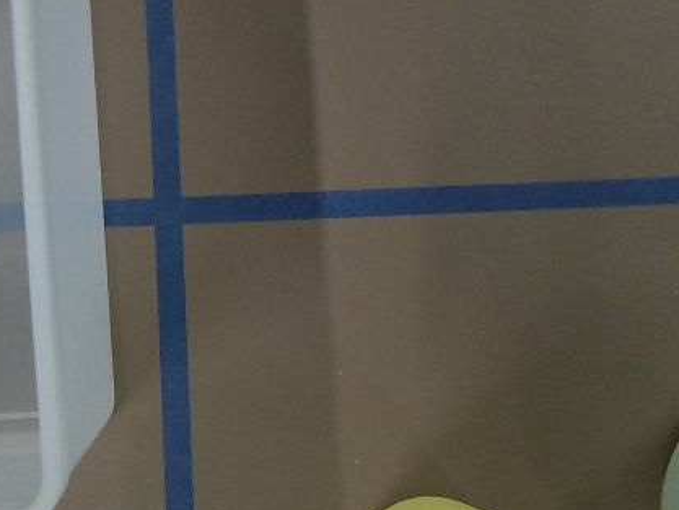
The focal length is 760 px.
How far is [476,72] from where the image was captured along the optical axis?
282 millimetres

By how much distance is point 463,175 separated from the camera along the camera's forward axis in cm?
27.8

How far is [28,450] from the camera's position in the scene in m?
0.253

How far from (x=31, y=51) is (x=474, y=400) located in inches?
7.23

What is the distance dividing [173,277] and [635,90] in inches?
7.10

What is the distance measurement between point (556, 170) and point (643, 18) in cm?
6.5

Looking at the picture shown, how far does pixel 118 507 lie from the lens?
0.844ft

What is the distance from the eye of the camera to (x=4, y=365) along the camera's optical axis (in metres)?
0.258

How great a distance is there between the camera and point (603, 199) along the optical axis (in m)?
0.282

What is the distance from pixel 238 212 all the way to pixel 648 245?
0.148 metres

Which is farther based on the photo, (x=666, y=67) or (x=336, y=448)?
(x=666, y=67)

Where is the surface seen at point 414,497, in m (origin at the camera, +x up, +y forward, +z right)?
(-0.086, 0.265, 0.026)

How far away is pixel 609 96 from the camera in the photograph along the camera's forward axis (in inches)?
11.23

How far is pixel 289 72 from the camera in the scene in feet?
0.905

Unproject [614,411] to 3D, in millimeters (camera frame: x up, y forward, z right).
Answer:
(-56, 276, 99)

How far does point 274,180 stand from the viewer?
10.71 inches

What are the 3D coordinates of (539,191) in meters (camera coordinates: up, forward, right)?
(0.023, 0.280, 0.072)

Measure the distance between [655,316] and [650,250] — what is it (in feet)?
0.079

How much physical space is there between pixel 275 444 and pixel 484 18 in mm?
170
